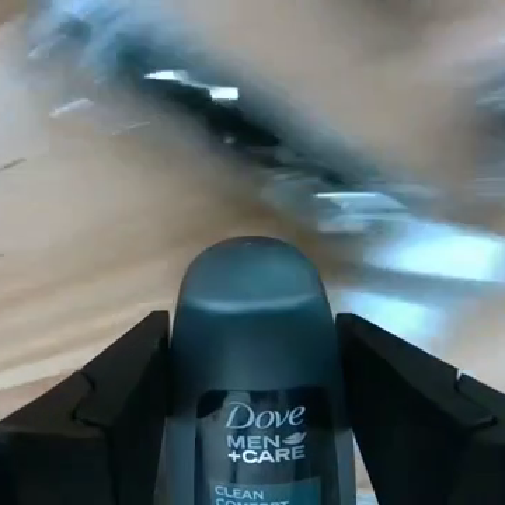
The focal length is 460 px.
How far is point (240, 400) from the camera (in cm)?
8.0
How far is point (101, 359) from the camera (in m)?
0.077
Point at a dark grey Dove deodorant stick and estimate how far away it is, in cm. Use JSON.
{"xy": [257, 429], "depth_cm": 8.0}
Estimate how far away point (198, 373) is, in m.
0.083
